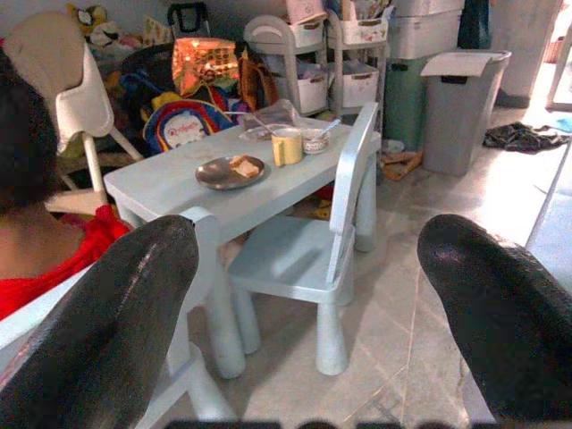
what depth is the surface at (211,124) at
about 1381 millimetres
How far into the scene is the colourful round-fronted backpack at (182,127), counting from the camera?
about 1345 millimetres
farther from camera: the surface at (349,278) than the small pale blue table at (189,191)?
yes
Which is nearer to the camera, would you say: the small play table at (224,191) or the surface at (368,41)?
the small play table at (224,191)
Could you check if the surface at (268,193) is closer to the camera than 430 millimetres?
no
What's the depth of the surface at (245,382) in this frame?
about 947 millimetres
